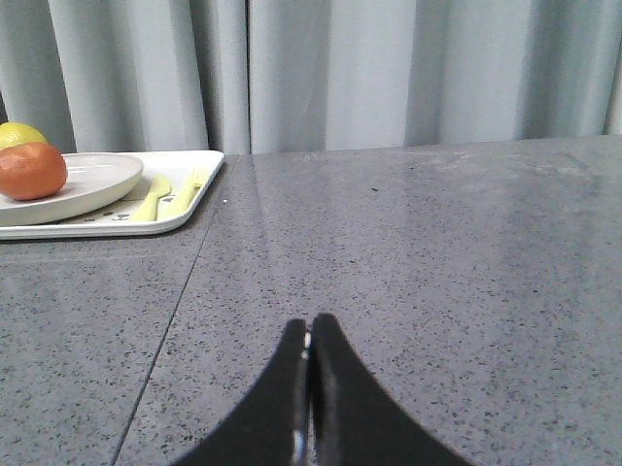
The surface at 278,68 lies at roughly 66.1 cm from the camera.
Between the surface at 529,242 and the surface at 20,447, the distance is 36.3 cm.
The z-distance from the camera to the surface at 499,268 is 35.2 cm.
The surface at 20,447 appears at a camera distance of 21.4 cm.
The surface at 53,198 sits deeper in the scene than the surface at 529,242, by 12.5 cm.
Relative to the camera, the surface at 471,191 sits at a depth of 50.9 cm.
In the real scene, the surface at 499,268 and the surface at 471,191 are separated by 17.4 cm, point to point.
